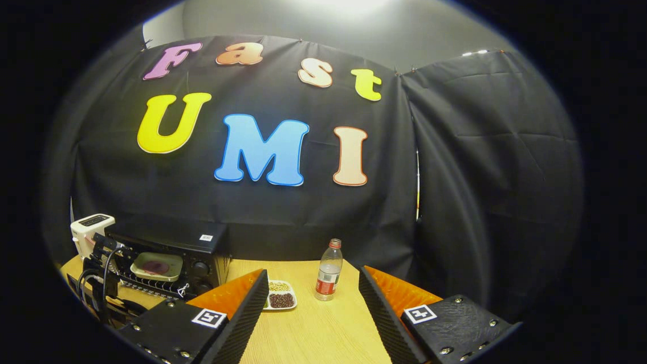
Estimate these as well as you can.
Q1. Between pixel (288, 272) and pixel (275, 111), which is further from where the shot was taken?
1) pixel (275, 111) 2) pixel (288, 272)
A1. 1) pixel (275, 111)

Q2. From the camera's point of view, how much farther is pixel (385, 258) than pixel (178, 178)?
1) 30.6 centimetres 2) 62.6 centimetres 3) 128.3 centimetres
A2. 1) 30.6 centimetres

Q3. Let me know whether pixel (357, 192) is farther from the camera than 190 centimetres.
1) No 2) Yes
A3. 1) No

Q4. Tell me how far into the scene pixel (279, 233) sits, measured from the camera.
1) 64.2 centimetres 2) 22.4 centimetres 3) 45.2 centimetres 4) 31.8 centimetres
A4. 1) 64.2 centimetres

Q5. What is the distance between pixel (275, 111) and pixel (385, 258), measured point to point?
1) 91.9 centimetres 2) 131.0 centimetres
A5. 1) 91.9 centimetres

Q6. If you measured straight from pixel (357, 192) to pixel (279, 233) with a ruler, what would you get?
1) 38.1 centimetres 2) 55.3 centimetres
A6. 1) 38.1 centimetres

